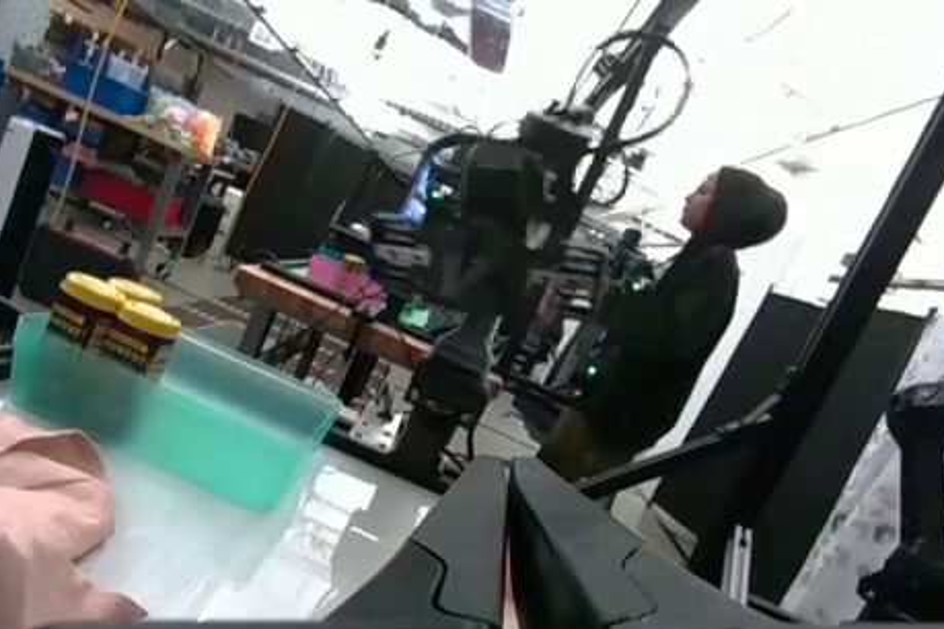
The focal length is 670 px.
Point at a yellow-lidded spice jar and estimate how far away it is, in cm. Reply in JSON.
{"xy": [89, 301], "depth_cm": 53.1}
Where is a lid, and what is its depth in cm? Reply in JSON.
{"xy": [140, 294], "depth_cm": 58.2}
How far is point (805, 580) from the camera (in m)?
3.021
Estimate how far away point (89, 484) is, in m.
0.427
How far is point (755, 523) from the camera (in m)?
0.767
